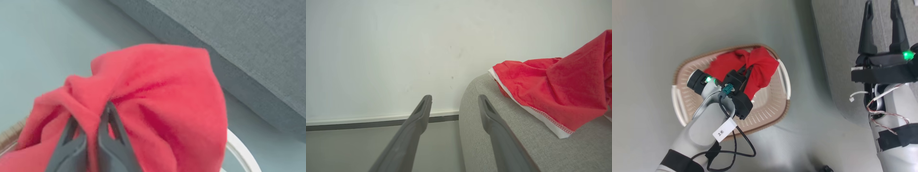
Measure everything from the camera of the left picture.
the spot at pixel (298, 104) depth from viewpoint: 33 cm
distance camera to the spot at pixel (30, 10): 40 cm
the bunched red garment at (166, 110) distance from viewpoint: 13 cm
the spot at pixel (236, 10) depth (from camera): 30 cm
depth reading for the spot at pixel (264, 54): 32 cm
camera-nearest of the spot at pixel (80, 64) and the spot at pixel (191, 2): the spot at pixel (191, 2)
